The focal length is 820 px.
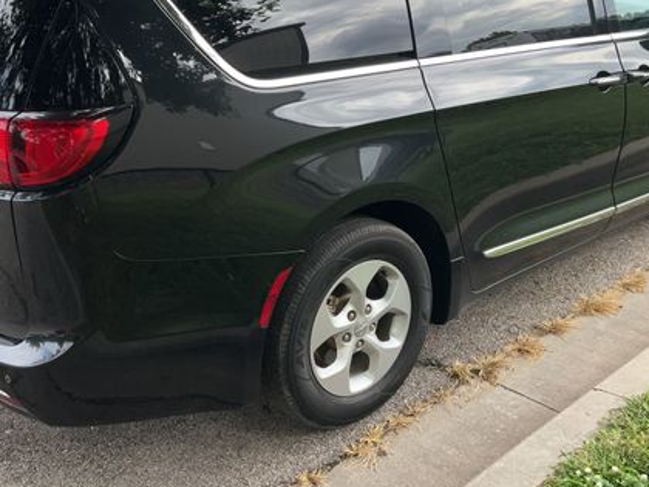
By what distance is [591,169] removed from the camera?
355 cm

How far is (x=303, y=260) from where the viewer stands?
8.36 feet

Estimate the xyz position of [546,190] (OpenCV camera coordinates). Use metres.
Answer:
(0.91, -0.21, 3.36)

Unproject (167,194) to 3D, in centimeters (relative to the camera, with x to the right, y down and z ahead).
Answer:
(-43, -13, 223)

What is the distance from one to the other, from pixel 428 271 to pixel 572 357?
0.81 metres

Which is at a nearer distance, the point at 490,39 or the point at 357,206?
the point at 357,206

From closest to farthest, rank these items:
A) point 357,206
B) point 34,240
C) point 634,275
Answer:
point 34,240
point 357,206
point 634,275

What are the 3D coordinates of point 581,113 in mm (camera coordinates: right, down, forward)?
(1069, -540, 3410)

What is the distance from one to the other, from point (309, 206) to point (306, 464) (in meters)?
0.90

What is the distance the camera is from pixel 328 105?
2.53m

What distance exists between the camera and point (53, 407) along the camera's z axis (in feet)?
7.52

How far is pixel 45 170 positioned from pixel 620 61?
8.42ft

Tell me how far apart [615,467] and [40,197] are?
178 centimetres

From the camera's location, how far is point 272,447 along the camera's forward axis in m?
2.87

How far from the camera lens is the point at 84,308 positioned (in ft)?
7.23

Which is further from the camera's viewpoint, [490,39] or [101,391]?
[490,39]

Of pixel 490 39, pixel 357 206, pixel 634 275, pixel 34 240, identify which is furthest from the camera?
pixel 634 275

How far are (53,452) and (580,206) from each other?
234 centimetres

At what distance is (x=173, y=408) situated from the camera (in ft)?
8.18

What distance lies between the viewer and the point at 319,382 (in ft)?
9.03

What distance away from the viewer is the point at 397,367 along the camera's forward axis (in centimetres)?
301

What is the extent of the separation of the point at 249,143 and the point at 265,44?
33 cm
